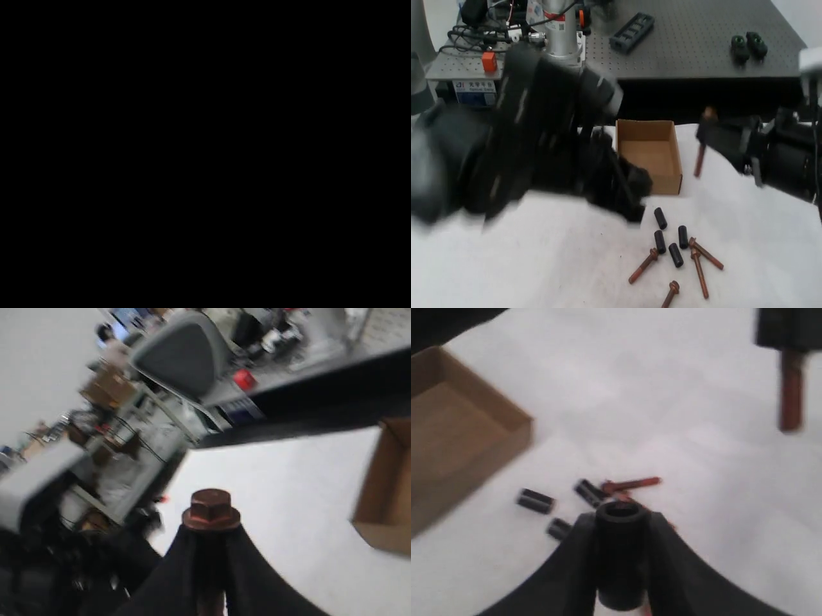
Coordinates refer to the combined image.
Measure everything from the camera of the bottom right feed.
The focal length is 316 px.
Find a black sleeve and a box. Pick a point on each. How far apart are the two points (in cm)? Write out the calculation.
Black sleeve: at (620, 559), depth ≈ 10.2 cm
Box: at (455, 437), depth ≈ 35.3 cm
Gap across the image ≈ 18.5 cm
Depth gap = 35.3 - 10.2 = 25.1 cm
Distance = √(gap across the image² + depth gap²) = √(18.5² + 25.1²) = 31.2 cm
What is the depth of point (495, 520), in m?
0.31
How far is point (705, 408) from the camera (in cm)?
46.8
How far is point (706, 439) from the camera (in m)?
0.43
